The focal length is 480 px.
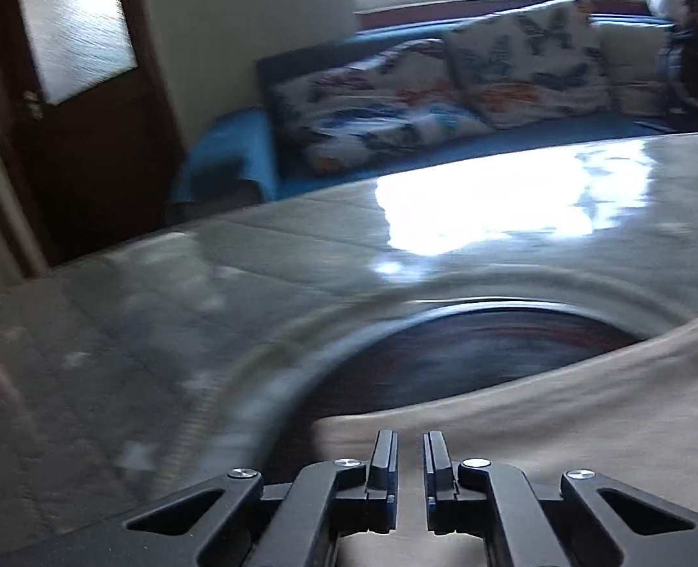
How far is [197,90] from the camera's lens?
1716 mm

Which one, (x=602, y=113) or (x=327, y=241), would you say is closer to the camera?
(x=327, y=241)

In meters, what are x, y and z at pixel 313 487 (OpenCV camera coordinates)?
(-0.008, 0.040, 0.090)

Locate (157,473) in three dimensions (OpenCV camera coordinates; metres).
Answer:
(-0.101, 0.094, 0.218)

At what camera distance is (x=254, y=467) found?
0.696ft

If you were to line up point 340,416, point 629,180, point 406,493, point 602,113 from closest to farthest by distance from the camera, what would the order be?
1. point 406,493
2. point 340,416
3. point 629,180
4. point 602,113

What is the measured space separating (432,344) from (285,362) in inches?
3.28

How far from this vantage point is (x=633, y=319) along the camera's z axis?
0.760 feet

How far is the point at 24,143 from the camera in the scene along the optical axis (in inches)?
71.48

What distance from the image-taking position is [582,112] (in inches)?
61.53

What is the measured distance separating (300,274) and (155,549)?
0.286 metres

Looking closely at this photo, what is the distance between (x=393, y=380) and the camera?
0.240m

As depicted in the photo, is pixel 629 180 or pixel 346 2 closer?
pixel 629 180

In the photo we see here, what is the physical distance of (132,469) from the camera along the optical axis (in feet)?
0.731

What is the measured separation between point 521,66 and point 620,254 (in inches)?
61.10

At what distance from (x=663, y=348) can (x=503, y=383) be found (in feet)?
0.285

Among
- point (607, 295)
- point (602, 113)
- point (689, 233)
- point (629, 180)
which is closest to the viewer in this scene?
point (607, 295)

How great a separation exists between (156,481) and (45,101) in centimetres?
234.5

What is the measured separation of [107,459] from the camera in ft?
0.760

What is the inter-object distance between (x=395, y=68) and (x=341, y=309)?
4.855 ft

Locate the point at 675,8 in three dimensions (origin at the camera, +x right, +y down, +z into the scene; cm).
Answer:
(144.6, -135.0, 157.8)

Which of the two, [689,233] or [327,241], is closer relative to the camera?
[689,233]

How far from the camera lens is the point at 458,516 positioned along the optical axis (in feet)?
0.305
